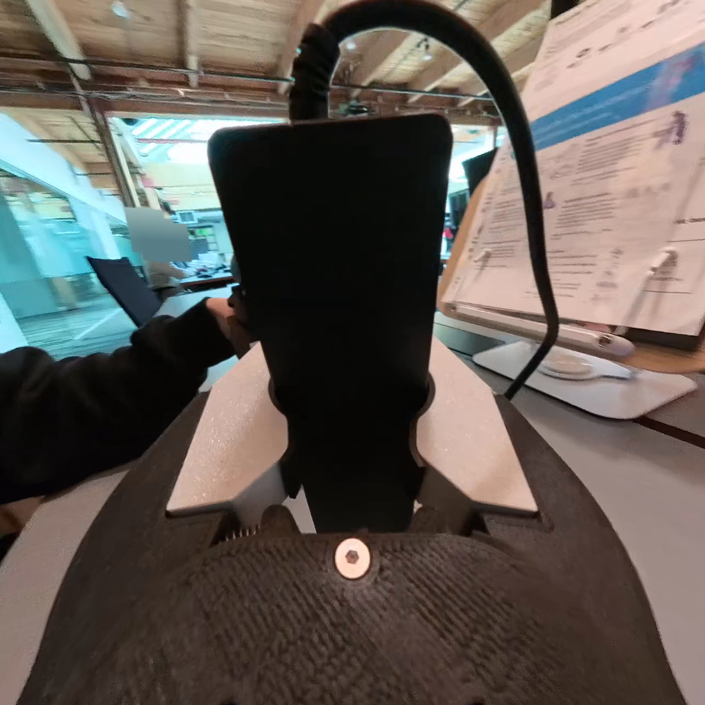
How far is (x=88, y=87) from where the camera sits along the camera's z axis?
3.700 meters

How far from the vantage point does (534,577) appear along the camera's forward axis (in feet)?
0.156

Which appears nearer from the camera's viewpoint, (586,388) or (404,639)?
(404,639)

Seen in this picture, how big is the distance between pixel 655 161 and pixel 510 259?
14.7 cm

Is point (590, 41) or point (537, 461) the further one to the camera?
point (590, 41)

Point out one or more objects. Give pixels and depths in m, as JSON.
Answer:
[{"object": "black USB hub", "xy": [332, 248], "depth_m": 0.067}, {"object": "dark sleeve", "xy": [95, 400], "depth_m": 0.326}]

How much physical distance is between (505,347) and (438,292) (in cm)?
16.6

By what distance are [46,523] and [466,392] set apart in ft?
1.335

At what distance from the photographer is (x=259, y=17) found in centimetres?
341.8

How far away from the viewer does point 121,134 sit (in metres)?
4.475

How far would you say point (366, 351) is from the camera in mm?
81

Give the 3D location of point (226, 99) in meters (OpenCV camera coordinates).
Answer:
(-1.846, -3.700, 4.329)

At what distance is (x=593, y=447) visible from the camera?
291 millimetres

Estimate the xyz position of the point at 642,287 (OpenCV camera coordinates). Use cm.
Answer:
(26.2, -5.9, 26.8)

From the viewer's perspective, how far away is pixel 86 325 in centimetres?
473.5

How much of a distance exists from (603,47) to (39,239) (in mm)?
6411

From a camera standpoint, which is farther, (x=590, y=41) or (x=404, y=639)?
(x=590, y=41)

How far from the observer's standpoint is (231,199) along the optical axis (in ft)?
0.202
